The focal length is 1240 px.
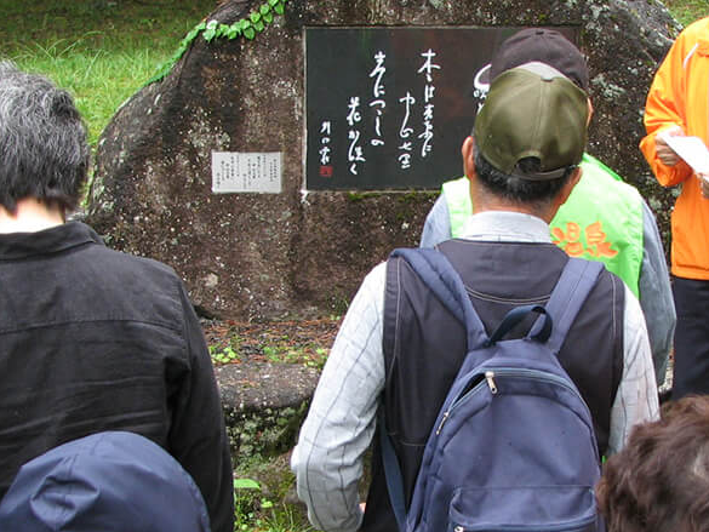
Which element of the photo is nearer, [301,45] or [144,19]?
[301,45]

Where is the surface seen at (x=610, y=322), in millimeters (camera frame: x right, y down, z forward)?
(462, 102, 2206)

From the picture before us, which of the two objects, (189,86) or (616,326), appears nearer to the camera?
(616,326)

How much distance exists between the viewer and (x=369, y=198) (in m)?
5.35

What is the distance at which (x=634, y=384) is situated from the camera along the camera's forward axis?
7.45ft

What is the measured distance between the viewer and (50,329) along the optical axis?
2223mm

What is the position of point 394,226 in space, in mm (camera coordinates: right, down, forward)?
(175, -172, 5374)

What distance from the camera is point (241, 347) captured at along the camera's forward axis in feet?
17.2

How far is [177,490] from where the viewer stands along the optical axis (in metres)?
1.65

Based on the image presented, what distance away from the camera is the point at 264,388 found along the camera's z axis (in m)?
4.84

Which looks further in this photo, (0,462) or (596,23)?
(596,23)

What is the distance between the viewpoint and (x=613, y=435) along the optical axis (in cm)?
229

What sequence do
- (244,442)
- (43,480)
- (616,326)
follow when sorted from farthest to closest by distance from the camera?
(244,442), (616,326), (43,480)

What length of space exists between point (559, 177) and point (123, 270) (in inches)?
31.9

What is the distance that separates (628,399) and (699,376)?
1.98m

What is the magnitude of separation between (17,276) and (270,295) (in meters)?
3.26

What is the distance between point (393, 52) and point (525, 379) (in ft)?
10.9

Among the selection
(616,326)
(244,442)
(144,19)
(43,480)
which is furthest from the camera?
(144,19)

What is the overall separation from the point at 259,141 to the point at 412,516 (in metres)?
3.41

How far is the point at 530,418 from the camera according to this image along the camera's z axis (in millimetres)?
2022

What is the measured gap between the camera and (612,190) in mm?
3048

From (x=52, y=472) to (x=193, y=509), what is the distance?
0.19 meters

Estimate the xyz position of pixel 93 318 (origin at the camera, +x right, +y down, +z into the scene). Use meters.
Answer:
(-0.45, 0.09, 2.24)
